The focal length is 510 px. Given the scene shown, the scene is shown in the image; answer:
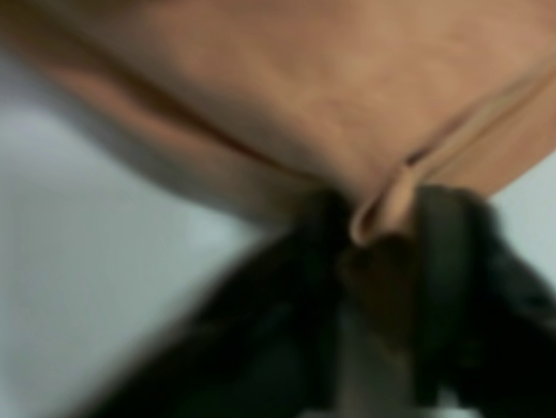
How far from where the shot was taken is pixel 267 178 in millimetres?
111

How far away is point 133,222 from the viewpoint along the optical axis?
11.9cm

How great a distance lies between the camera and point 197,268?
113 mm

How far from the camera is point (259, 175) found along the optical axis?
0.112 m

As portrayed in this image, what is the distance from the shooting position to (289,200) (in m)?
0.109

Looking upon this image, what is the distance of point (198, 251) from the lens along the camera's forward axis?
0.114m

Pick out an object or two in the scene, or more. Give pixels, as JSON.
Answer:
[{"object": "T-shirt", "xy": [344, 52]}]
